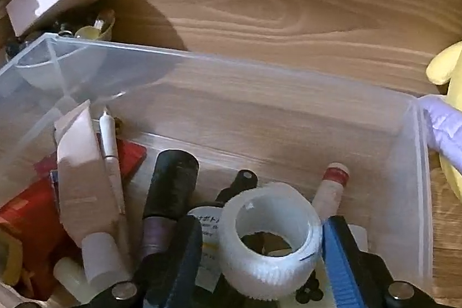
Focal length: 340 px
Before the grasp: does the tape roll located at (279,210) fit within a 7.5 centimeters grip aperture?
yes
